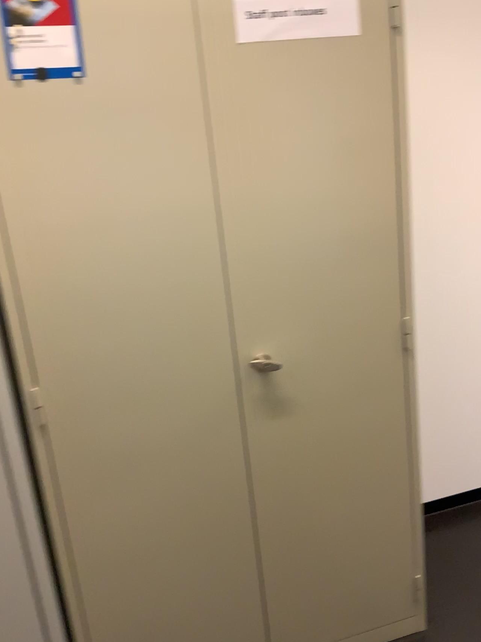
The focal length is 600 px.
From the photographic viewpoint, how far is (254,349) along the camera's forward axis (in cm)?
151

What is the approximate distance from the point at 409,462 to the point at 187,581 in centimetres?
70

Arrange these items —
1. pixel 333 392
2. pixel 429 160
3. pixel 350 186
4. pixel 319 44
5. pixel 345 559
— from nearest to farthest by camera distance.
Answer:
pixel 319 44 < pixel 350 186 < pixel 333 392 < pixel 345 559 < pixel 429 160

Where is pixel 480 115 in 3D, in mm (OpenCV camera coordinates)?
(832, -713, 2082)

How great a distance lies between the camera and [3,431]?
1.36 metres

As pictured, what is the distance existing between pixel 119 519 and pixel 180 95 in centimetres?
102

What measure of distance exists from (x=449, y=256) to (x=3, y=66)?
1.60 metres

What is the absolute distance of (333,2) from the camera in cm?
137

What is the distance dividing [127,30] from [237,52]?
243 mm

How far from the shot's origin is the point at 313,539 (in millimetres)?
1692

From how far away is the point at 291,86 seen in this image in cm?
139

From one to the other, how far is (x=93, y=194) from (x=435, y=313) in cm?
142

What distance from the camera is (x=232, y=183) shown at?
1.40m

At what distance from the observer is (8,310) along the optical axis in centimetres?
131

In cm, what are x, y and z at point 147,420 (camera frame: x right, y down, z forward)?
(-23, 24, 147)

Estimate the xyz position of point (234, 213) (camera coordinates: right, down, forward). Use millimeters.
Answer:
(-13, -251, 1417)

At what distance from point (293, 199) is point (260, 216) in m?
0.09

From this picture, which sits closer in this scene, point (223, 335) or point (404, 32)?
point (223, 335)

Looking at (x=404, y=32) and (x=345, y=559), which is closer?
(x=345, y=559)

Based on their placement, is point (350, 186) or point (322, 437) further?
point (322, 437)

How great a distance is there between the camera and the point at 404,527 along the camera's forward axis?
5.80 ft

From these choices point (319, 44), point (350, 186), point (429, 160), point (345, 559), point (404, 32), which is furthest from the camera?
point (429, 160)

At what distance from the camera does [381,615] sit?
182 cm
